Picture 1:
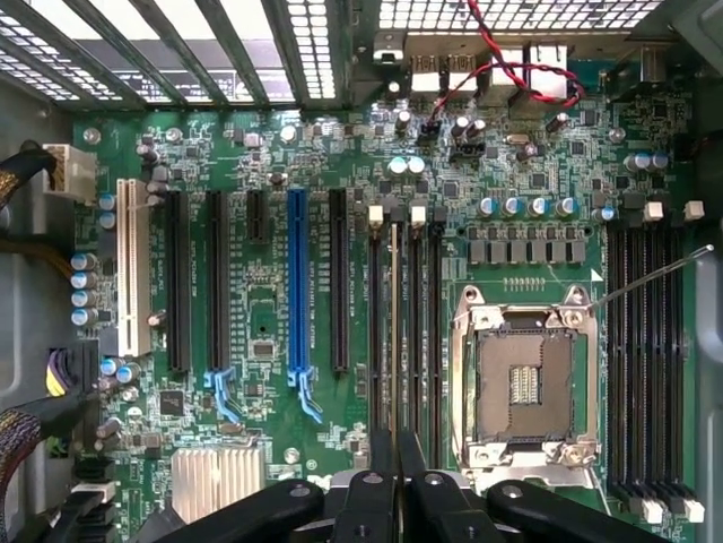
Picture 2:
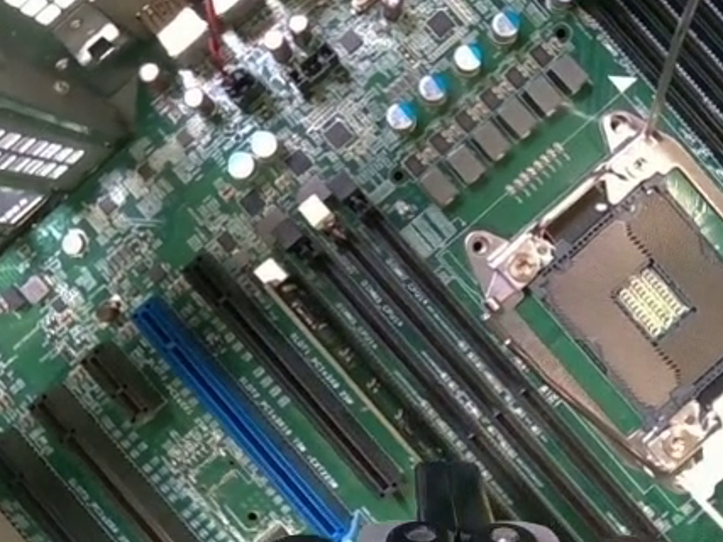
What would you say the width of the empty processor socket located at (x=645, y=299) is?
60 mm

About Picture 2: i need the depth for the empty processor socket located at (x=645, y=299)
203 mm

